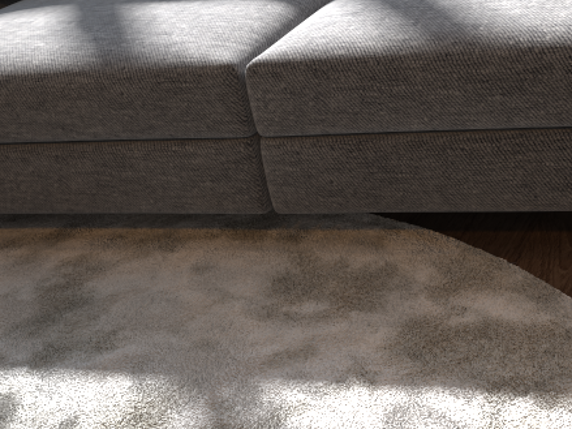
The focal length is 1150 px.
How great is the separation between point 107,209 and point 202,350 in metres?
0.53

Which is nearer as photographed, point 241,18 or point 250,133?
point 250,133

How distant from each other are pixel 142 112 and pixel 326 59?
40 centimetres

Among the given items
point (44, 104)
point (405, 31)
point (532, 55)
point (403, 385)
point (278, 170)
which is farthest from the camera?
point (44, 104)

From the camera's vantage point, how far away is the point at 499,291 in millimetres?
1954

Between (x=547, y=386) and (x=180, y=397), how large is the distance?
578 millimetres

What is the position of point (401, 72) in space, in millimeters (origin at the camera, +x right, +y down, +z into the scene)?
(201, -247, 1993)

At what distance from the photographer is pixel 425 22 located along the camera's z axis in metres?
2.06

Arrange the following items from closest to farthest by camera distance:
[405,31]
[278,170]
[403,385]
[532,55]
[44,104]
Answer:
[403,385] < [532,55] < [405,31] < [278,170] < [44,104]

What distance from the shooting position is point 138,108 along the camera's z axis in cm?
225

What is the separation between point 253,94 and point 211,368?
1.73ft

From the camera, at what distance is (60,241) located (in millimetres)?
2559

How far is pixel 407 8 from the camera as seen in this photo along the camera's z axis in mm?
2164

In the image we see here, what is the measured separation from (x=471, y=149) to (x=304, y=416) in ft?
1.91

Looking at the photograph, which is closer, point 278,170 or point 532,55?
point 532,55

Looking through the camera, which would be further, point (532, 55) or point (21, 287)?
point (21, 287)

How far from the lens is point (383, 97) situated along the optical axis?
79.5 inches

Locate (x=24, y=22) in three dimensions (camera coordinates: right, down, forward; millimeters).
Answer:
(-576, -426, 2645)

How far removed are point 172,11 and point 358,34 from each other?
0.55 m

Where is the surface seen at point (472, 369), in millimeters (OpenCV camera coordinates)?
(283, 237, 1740)

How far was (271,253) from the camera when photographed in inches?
90.0

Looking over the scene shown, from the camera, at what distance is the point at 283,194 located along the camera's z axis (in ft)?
7.22

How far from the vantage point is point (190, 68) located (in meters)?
2.18
